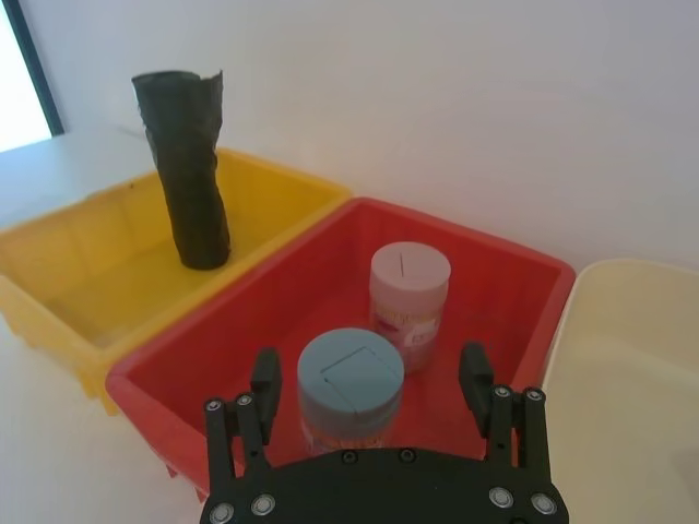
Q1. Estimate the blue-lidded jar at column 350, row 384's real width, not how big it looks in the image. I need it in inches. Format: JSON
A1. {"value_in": 1.7}

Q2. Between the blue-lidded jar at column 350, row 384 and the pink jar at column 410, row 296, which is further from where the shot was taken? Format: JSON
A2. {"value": "pink jar"}

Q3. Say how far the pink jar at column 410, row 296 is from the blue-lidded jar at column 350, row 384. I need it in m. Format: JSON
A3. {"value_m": 0.067}

